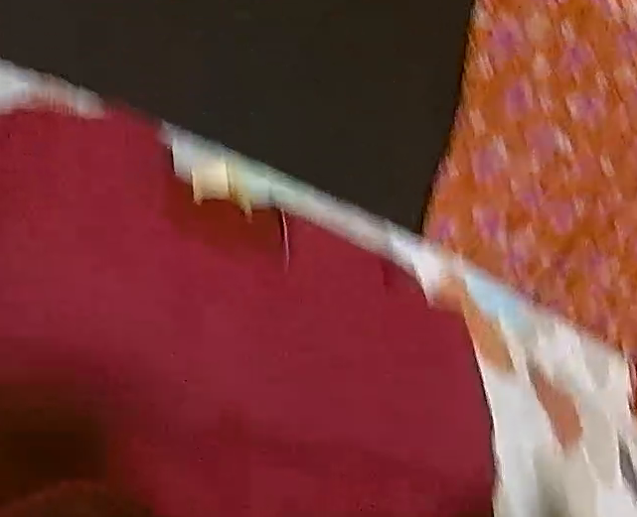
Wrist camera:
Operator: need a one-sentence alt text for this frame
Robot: Blurry close-up of several overlapping pieces of plain and patterned material.
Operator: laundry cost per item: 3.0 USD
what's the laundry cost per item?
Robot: It's 3.0 USD per item.
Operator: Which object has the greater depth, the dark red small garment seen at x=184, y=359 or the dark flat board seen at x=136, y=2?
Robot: dark flat board
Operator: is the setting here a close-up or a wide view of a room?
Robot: close-up
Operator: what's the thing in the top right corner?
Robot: orange patterned fabric
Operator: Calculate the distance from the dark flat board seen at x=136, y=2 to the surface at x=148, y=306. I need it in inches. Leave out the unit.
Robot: 10.0
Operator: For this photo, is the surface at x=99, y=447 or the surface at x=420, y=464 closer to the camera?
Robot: surface at x=99, y=447
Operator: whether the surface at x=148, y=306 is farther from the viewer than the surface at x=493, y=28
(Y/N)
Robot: N
